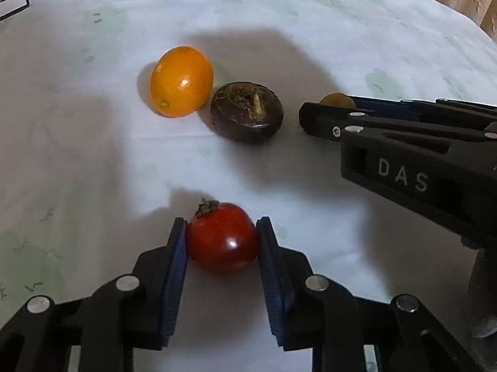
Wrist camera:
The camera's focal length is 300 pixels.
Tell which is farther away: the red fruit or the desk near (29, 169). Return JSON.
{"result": "desk"}

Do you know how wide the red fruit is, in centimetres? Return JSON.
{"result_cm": 2.7}

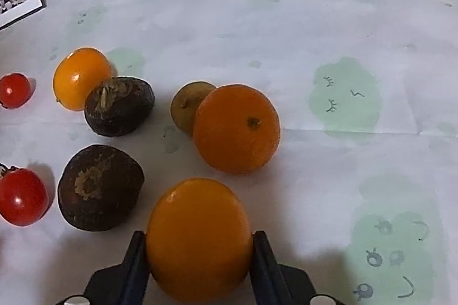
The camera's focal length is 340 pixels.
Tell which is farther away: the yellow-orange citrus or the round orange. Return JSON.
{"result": "round orange"}

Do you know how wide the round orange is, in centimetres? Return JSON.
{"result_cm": 3.9}

